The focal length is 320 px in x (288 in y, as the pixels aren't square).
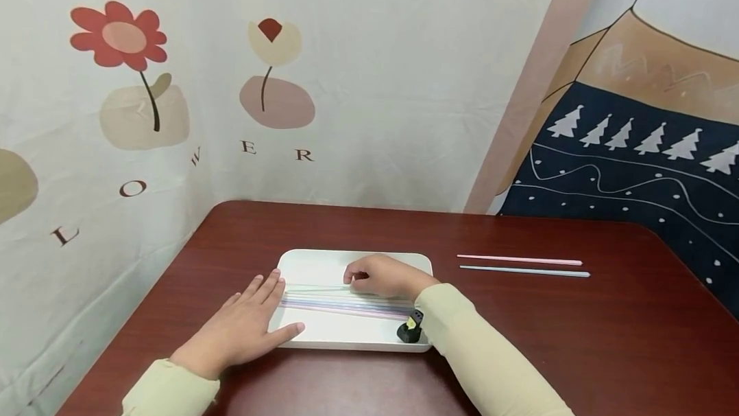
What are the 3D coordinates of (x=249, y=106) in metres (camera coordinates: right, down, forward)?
(-0.228, -0.214, 0.610)

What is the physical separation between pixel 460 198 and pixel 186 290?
1.857ft

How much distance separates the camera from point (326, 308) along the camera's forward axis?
20.78 inches

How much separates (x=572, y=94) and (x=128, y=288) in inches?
34.54

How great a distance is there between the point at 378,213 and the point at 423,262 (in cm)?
21.9

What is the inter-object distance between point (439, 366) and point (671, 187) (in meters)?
0.631

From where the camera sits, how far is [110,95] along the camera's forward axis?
460mm

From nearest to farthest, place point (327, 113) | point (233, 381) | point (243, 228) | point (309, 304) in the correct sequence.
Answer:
point (233, 381), point (309, 304), point (327, 113), point (243, 228)

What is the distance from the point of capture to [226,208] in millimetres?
745

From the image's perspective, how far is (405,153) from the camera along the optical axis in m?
0.642

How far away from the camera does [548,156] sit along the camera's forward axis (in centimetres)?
64.7

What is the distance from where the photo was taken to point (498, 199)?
2.343ft

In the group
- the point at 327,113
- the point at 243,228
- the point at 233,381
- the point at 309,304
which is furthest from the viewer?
the point at 243,228

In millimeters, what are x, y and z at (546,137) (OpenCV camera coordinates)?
(344, -153, 619)

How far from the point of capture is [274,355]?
0.476 m

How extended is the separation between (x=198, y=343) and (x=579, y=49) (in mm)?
721

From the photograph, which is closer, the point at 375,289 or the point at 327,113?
the point at 375,289

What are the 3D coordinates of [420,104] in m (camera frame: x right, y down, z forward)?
(0.092, -0.208, 0.578)

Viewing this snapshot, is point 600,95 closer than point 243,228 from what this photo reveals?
Yes

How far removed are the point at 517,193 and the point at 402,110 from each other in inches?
13.46

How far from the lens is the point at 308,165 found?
2.252ft

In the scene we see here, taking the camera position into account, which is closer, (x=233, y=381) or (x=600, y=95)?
(x=233, y=381)

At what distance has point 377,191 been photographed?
0.707 metres
